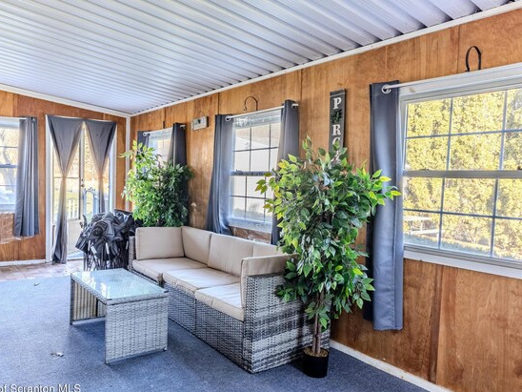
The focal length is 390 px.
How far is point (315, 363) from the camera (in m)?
2.760
